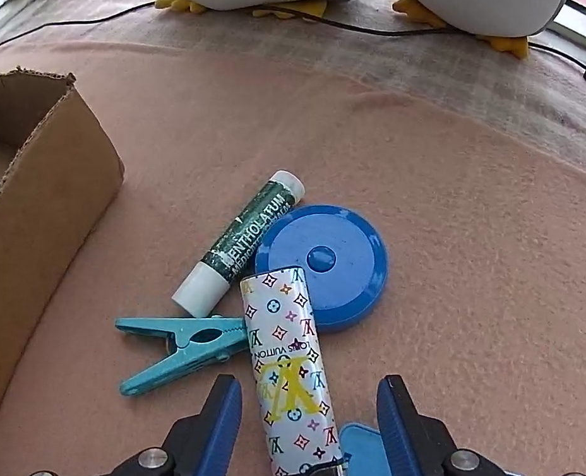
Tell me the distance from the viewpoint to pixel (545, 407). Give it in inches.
4.7
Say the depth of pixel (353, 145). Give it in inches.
7.4
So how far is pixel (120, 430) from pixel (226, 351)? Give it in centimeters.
5.6
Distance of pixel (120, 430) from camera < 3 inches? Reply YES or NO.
NO
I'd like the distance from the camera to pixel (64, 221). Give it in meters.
0.154
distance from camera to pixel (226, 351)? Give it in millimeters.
134
